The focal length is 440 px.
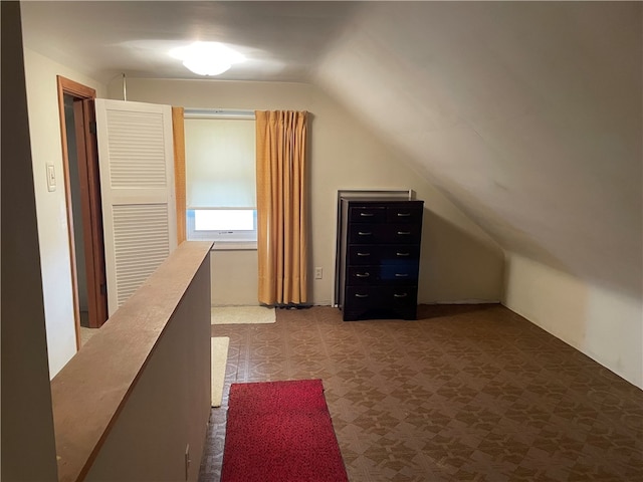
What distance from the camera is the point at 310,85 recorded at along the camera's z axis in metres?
3.92

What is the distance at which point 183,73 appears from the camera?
358 centimetres

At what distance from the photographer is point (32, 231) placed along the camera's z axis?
507 millimetres

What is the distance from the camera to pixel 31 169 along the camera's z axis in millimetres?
519

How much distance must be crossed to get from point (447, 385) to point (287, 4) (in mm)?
2342

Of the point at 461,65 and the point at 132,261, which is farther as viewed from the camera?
the point at 132,261

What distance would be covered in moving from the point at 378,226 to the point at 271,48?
1.74m

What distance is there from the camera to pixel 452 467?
6.73ft

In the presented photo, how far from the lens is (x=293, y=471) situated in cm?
200

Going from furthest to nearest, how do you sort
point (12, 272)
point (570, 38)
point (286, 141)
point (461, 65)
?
point (286, 141), point (461, 65), point (570, 38), point (12, 272)

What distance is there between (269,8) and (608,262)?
2260 mm

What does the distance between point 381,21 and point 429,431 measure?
200 centimetres

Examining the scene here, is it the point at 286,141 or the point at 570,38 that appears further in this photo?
the point at 286,141

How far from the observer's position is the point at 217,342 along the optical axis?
3.40 meters

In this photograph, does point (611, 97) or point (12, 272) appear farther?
point (611, 97)

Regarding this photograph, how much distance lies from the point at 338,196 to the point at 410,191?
695 millimetres

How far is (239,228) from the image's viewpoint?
4.20 metres

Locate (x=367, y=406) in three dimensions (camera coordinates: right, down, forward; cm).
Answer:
(27, 96, 256)

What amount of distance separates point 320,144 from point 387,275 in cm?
134

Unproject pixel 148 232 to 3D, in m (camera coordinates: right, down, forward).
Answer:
(-1.45, -0.07, 3.68)

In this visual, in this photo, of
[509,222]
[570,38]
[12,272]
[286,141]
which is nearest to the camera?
[12,272]

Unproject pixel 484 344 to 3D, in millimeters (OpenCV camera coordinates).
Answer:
(1279, 815, 3443)

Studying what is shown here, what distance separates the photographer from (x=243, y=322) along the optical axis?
3828 mm
